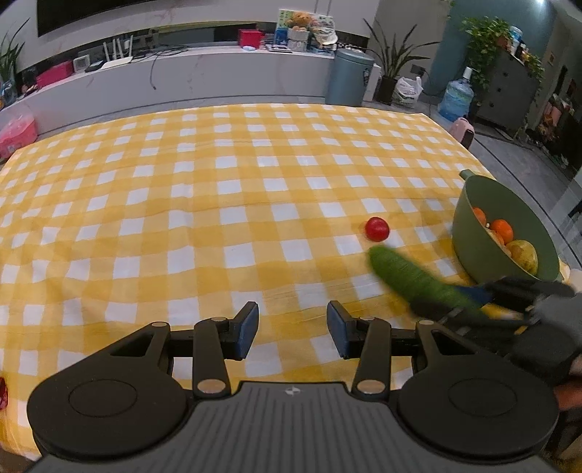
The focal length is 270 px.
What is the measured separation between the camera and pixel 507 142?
221.8cm

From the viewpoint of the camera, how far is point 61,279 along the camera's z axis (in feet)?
0.719

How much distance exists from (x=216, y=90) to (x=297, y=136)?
135.5 cm

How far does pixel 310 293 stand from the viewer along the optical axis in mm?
268

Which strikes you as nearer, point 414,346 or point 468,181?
point 414,346

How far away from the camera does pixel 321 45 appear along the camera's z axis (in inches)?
60.22

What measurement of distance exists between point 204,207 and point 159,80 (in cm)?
151.1

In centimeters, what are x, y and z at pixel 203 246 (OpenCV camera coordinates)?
(-9.6, 0.3, 28.4)

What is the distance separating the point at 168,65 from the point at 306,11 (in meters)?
1.011

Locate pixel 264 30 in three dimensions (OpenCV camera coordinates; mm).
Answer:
(-186, -1475, 1448)

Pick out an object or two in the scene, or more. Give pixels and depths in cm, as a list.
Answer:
- tomato (377,228): 31.5 cm

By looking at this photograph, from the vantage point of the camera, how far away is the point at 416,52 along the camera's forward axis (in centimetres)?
177.5

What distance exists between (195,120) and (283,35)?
156.6 centimetres

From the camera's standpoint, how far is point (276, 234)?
310mm

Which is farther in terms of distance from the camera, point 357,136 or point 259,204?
point 357,136

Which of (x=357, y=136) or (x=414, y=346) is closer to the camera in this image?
(x=414, y=346)

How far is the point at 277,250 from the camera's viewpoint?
29.6 cm

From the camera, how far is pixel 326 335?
24.0cm
